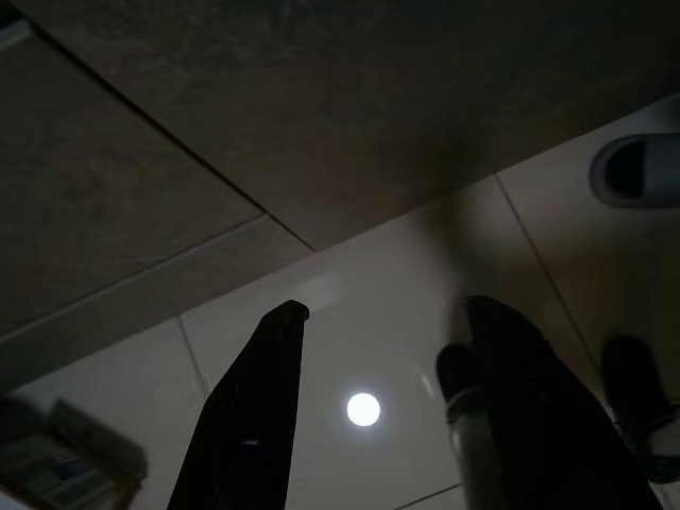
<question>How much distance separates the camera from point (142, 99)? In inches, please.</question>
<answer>Roughly 7.7 inches</answer>
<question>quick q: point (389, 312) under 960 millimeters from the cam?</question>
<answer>Yes</answer>
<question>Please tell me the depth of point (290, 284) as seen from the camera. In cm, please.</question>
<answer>Roughly 70.5 centimeters</answer>
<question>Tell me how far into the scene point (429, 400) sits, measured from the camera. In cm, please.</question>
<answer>Roughly 65.8 centimeters</answer>
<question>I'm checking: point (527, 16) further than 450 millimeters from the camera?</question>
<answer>No</answer>
